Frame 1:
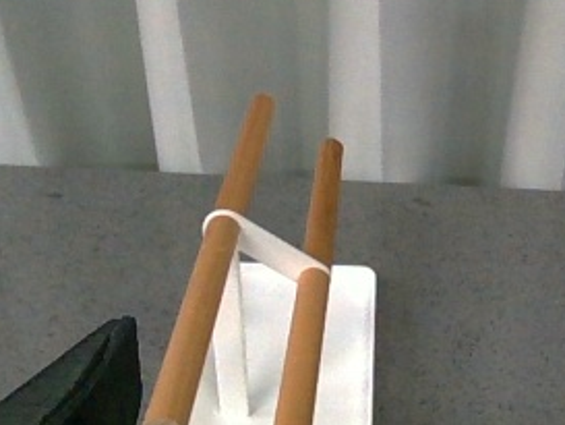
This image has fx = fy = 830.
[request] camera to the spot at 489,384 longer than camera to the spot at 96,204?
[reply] No
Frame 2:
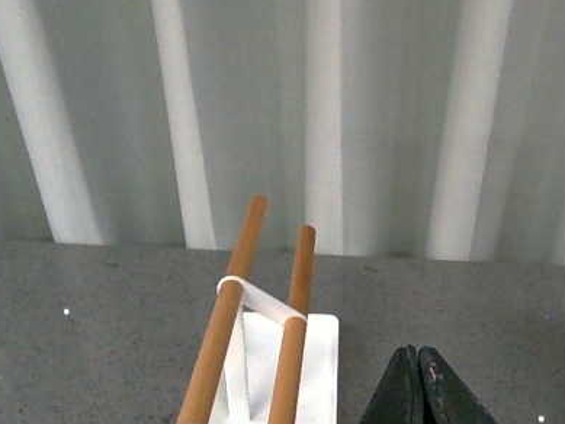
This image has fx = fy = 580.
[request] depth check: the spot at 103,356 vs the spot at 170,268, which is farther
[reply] Comparing the spot at 103,356 with the spot at 170,268, the object at greater depth is the spot at 170,268.
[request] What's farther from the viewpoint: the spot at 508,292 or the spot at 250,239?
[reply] Of the spot at 508,292 and the spot at 250,239, the one with the larger depth is the spot at 508,292.
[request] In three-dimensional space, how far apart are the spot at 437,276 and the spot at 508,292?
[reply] The spot at 437,276 and the spot at 508,292 sit about 7.8 centimeters from each other.
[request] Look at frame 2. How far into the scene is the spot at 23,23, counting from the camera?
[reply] The camera sees the spot at 23,23 at a depth of 56.8 centimeters.
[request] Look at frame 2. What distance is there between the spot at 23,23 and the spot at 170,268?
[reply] As the crow flies, the spot at 23,23 to the spot at 170,268 is 27.2 centimeters.
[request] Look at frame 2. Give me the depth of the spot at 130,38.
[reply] The z-distance from the camera to the spot at 130,38 is 61.4 centimeters.
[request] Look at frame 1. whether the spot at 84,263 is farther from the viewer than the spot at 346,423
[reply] Yes
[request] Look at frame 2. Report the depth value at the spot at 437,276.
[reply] Looking through the camera, the spot at 437,276 is about 62.6 centimeters away.
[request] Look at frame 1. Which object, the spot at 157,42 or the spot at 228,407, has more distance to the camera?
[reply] Measured from the camera, the farther of the spot at 157,42 and the spot at 228,407 is the spot at 157,42.
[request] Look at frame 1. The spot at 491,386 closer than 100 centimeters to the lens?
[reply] Yes
